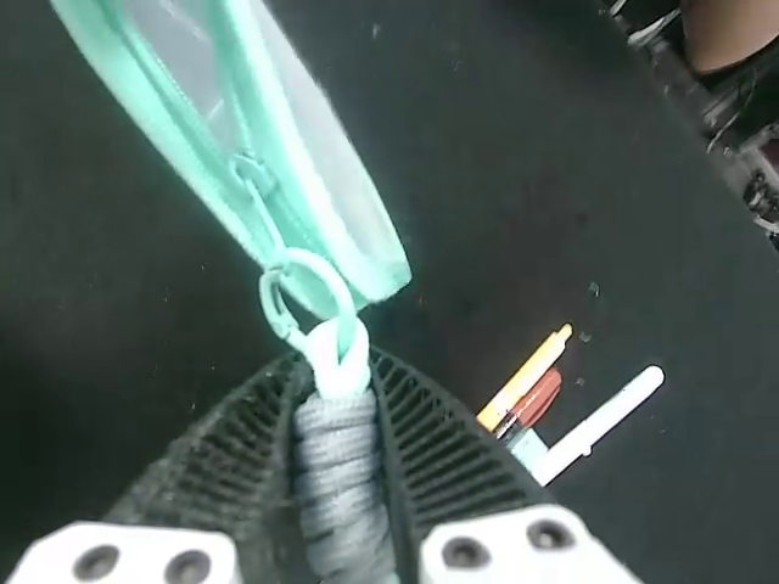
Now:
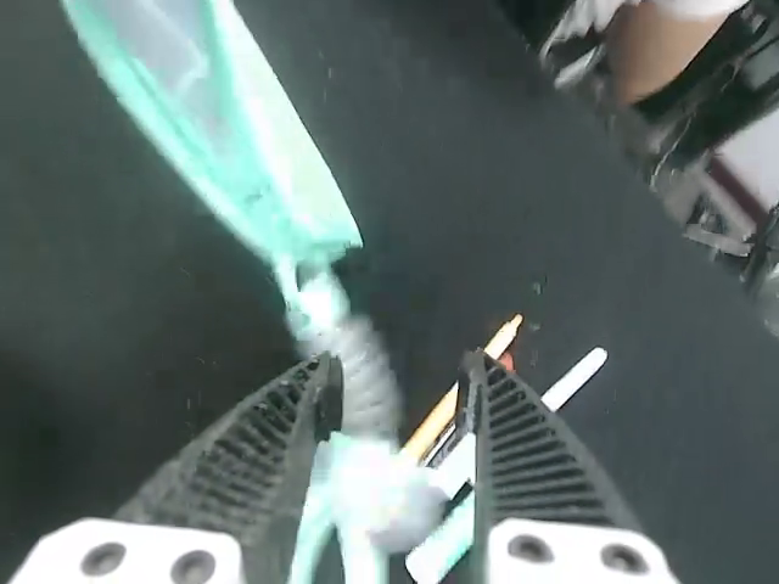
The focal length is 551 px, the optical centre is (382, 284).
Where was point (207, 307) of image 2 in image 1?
[230, 301]
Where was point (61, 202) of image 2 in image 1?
[77, 177]
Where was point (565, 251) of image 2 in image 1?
[625, 256]
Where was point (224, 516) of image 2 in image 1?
on the gripper
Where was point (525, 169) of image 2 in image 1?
[587, 161]
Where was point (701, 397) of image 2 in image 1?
[761, 426]
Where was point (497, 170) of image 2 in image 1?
[556, 161]
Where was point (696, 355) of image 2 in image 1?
[760, 380]
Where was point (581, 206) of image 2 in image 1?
[647, 205]
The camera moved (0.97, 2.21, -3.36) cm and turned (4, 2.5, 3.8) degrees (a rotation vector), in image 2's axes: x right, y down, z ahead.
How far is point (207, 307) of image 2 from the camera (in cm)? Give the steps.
Match in image 1: (230, 301)
Lens distortion: small
Without the rotation = (230, 301) rotated by (-4, -2.5, -3.8) degrees = (206, 351)
Disparity in y = 351 − 307 = 44 px
Pixels from centre = 351 − 284 = 67 px
Depth = (focal length × move down − pixels from centre × move ahead) ÷ disparity = (551 × 2.21 − 67 × (-3.36)) ÷ 44 = (1217.71 − (-225.12)) ÷ 44 = 1442.83 ÷ 44 = 32.8 cm
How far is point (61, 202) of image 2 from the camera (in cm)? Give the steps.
Match in image 1: (77, 177)
Lens distortion: small
Without the rotation = (77, 177) rotated by (-4, -2.5, -3.8) degrees = (43, 236)
Disparity in y = 236 − 202 = 34 px
Pixels from centre = 236 − 284 = -48 px
Depth = (focal length × move down − pixels from centre × move ahead) ÷ disparity = (551 × 2.21 − (-48) × (-3.36)) ÷ 34 = (1217.71 − 161.28) ÷ 34 = 1056.43 ÷ 34 = 31.1 cm
